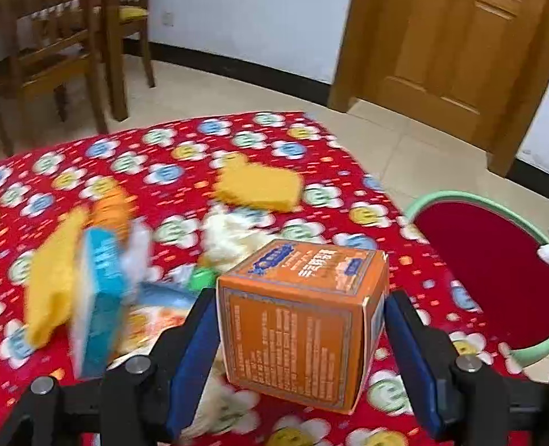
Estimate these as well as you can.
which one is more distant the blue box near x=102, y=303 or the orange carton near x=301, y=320 My answer is the blue box.
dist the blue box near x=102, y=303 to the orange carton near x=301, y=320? roughly 0.114 m
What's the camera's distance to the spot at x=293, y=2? Roughly 1.453 m from the viewpoint.
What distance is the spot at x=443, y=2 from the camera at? The spot at x=443, y=2 sits about 1.282 m away.
